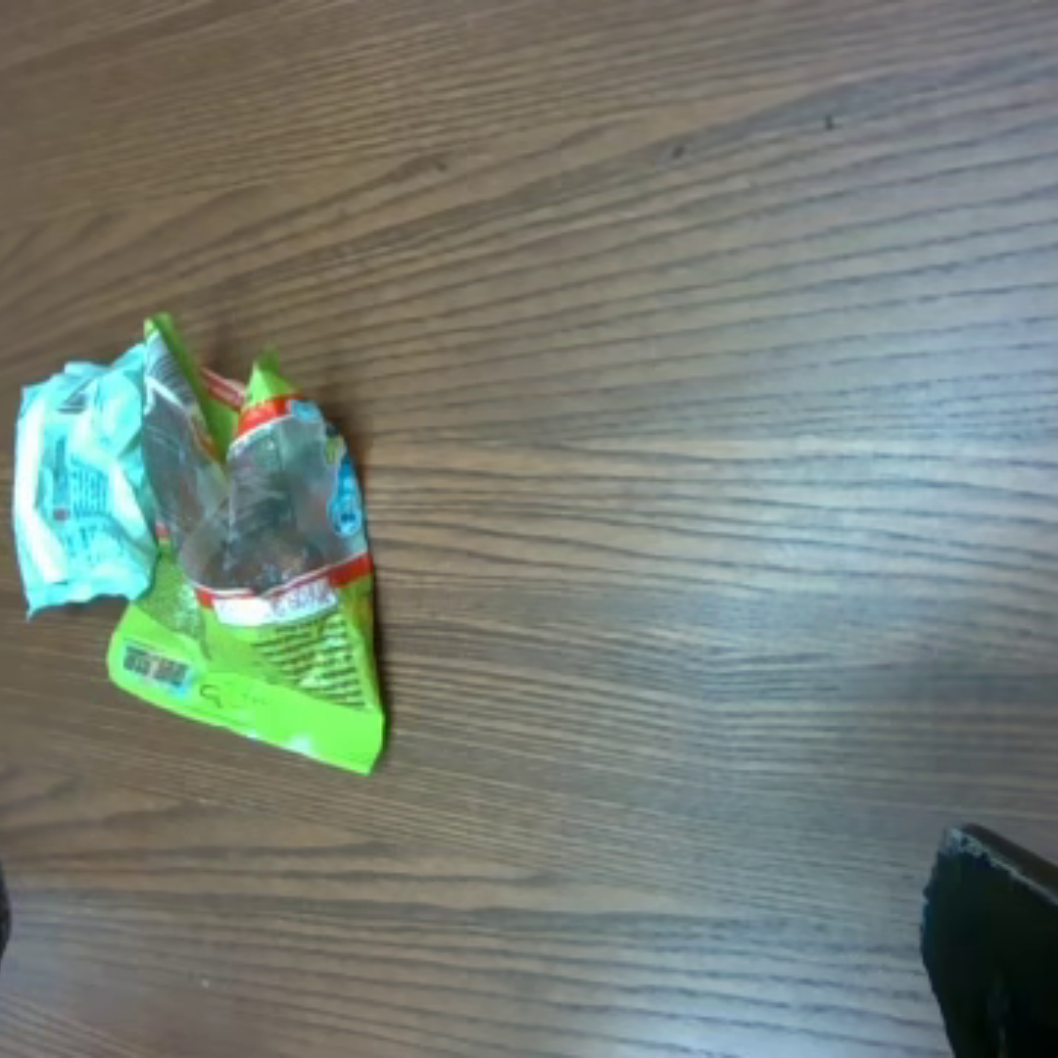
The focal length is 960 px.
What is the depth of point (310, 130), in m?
0.42
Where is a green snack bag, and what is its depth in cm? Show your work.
Position in the image: (242, 648)
Edge pixels: (241, 730), (285, 380)
Size in pixels = √((285 − 241)² + (730 − 380)²) = 353 px
Real size ≈ 15.4 cm
Depth = focal length × real size ÷ size in pixels = 960 × 15.4 ÷ 353 = 41.9 cm
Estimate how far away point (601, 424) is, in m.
0.36
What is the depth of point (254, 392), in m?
0.37
